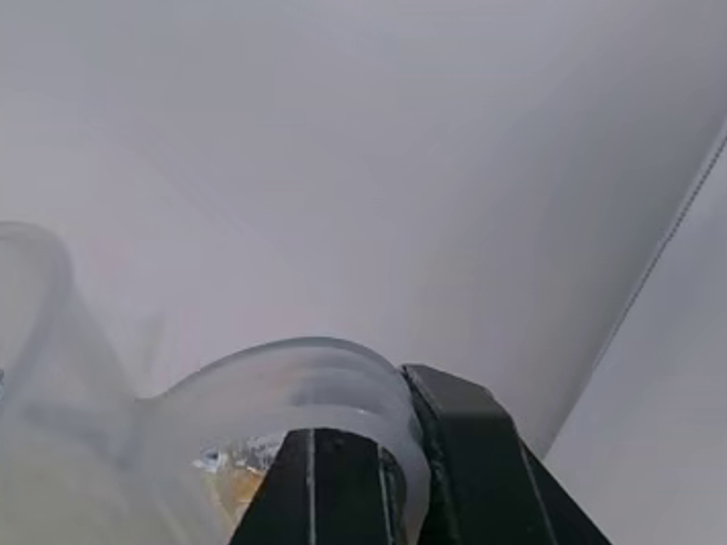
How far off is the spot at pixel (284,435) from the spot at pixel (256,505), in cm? Roughly 1.0 cm.
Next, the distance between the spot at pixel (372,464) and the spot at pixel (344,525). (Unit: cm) Roughly 0.8 cm.
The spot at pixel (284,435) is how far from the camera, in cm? Roughly 7.7 cm.
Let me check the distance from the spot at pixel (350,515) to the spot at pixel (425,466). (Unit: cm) Roughly 1.2 cm.
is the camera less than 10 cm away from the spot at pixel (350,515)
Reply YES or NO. YES.
